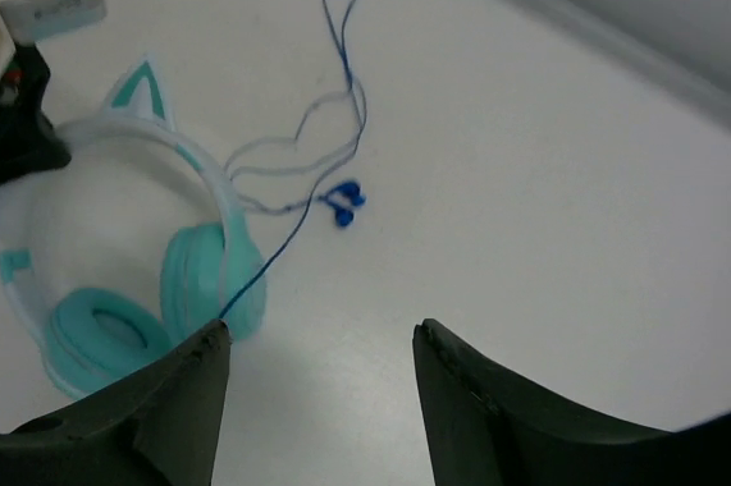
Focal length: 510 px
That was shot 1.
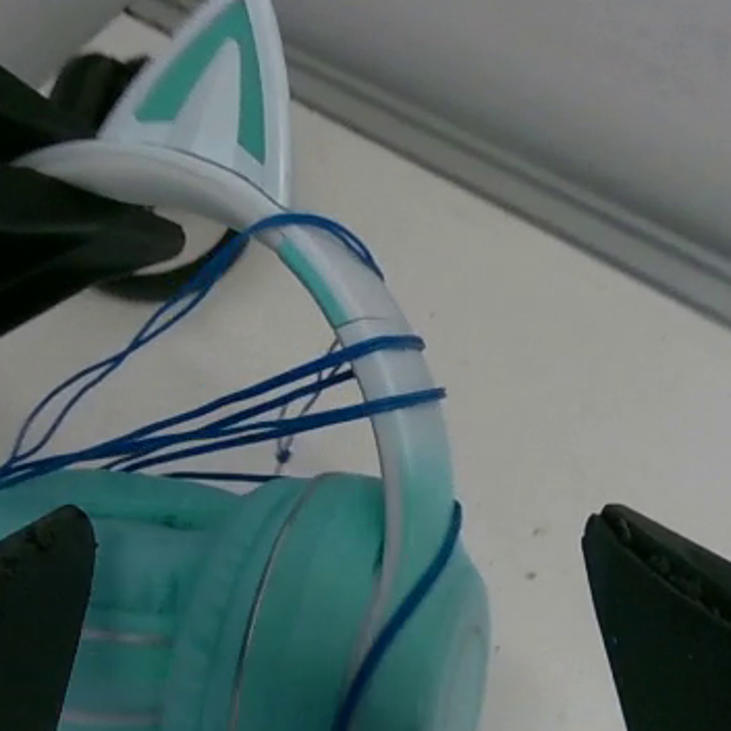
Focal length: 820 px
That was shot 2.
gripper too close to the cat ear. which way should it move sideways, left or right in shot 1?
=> Right.
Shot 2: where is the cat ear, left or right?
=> Left.
